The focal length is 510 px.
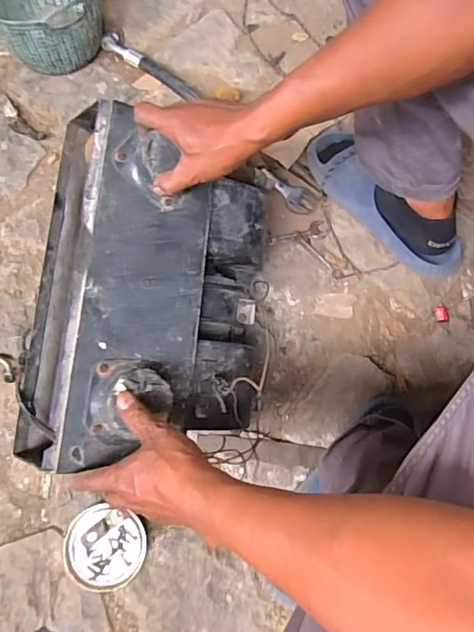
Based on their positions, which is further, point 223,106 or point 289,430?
point 289,430

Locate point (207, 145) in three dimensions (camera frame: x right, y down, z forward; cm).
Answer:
(-2.8, -16.3, 47.9)

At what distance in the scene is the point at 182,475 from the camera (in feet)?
1.33

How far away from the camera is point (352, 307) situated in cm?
78.8

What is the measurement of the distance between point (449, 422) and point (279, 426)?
0.40 meters

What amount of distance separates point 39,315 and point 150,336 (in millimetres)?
140

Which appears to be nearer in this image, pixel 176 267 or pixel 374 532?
pixel 374 532

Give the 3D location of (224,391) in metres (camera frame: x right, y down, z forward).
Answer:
(-0.013, 0.083, 0.580)

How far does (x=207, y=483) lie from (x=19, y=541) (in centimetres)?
46.5

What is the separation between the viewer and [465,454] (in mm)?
342

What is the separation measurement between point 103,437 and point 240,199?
1.075ft

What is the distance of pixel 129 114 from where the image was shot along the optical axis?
555 mm

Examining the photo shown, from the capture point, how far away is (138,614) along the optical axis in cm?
69.6

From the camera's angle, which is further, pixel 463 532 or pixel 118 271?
pixel 118 271

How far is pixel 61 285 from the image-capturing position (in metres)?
0.61

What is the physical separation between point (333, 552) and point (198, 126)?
374mm

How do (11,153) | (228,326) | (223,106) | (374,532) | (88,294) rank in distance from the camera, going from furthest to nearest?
(11,153), (228,326), (88,294), (223,106), (374,532)

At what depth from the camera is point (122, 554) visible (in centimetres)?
69.8

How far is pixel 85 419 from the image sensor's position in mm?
519

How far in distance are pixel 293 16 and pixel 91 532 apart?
912 mm

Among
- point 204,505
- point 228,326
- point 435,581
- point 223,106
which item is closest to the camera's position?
point 435,581

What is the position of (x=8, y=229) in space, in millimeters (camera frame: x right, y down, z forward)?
(-370, -142, 834)

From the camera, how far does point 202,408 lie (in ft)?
1.97
